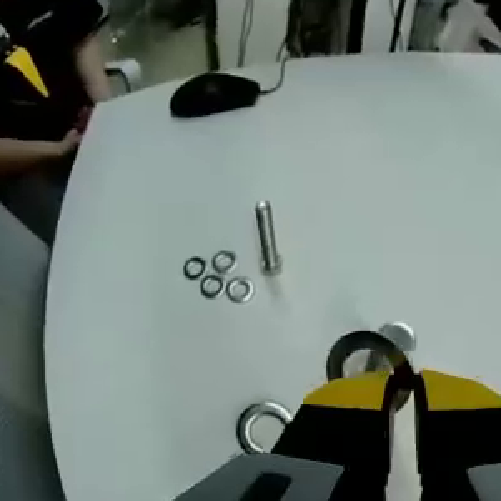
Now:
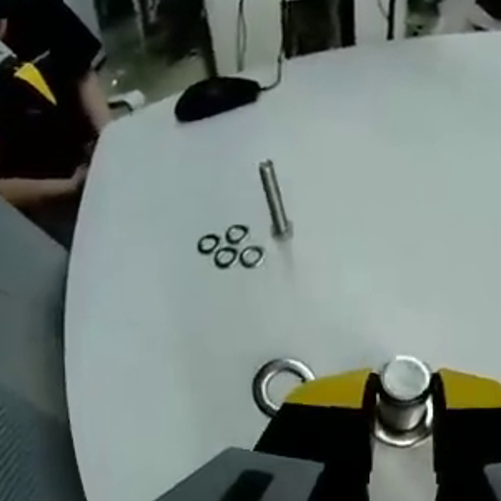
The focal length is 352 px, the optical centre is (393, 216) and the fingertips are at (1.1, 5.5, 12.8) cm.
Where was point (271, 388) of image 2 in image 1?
[254, 430]
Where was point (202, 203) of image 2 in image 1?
[190, 218]
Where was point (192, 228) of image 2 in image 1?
[178, 246]
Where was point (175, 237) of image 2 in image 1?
[161, 250]
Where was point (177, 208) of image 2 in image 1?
[164, 218]
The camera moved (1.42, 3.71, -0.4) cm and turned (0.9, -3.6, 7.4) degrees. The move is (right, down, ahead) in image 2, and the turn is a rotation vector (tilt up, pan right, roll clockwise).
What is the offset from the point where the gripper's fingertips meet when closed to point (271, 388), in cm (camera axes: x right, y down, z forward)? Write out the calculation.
In image 1: (254, 430)
Lens distortion: too large to triangulate
Depth by eye ≈ 16.5 cm
Right of the camera ≈ -6.6 cm
Down from the camera ≈ 9.2 cm
Offset = (right, down, depth) − fingertips = (-6.6, 9.2, 16.5) − (1.1, 5.5, 12.8) = (-7.7, 3.7, 3.7) cm
Between the fingers? no
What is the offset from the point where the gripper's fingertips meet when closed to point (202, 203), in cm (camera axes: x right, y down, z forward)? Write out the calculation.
In image 1: (190, 218)
Lens distortion: too large to triangulate
Depth by eye ≈ 26.9 cm
Right of the camera ≈ -16.4 cm
Down from the camera ≈ -1.1 cm
Offset = (right, down, depth) − fingertips = (-16.4, -1.1, 26.9) − (1.1, 5.5, 12.8) = (-17.5, -6.6, 14.1) cm
Between the fingers? no
